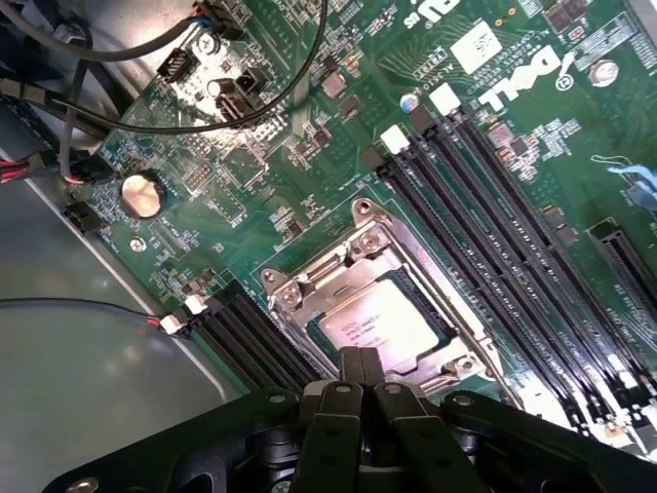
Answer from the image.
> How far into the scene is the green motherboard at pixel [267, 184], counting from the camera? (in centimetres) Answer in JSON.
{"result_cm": 18}
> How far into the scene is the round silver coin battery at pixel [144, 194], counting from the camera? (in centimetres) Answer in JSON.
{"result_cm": 19}
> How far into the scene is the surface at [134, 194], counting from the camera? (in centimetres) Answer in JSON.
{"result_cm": 19}
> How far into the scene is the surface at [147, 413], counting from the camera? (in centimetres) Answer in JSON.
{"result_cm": 18}
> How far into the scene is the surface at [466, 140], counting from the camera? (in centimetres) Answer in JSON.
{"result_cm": 15}
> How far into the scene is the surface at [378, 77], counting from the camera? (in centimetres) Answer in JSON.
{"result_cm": 15}
